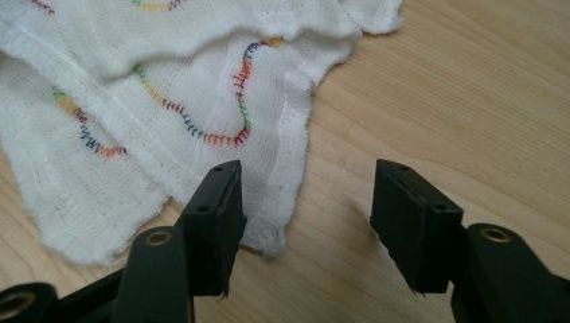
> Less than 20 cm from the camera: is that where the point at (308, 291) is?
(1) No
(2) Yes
2
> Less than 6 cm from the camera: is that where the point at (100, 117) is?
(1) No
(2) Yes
1
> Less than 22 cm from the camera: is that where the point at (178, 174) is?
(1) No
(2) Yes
2
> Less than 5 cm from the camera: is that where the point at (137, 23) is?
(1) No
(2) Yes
1
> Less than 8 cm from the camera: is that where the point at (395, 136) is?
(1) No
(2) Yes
1
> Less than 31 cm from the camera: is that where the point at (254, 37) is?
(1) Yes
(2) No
1
